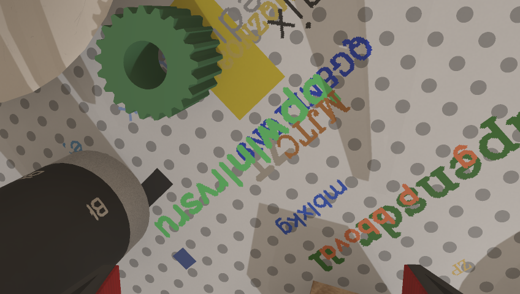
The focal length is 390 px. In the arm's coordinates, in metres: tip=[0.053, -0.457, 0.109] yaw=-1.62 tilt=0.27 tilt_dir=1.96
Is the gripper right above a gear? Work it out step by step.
Gear: pixel (142, 65)
Going straight down, the gripper lands at: (283, 221)
Offset right in the image: about -0.047 m
Offset up in the image: about 0.059 m
Image right, in the arm's axes = (cos(yaw), sin(yaw)) = (cos(-1.62), sin(-1.62)) = (-0.049, -0.999)
Image up, in the arm's axes = (-sin(yaw), cos(yaw)) = (0.999, -0.049)
Move = offset right * image right + offset up * image up = -0.047 * (-0.049, -0.999) + 0.059 * (0.999, -0.049) = (0.061, 0.044) m
New position = tip + move = (0.053, -0.457) + (0.061, 0.044) = (0.114, -0.413) m
Length of the move = sqrt(0.061^2 + 0.044^2) = 0.075 m
Lined up (within 0.02 m)? 0.075 >= 0.02, so no
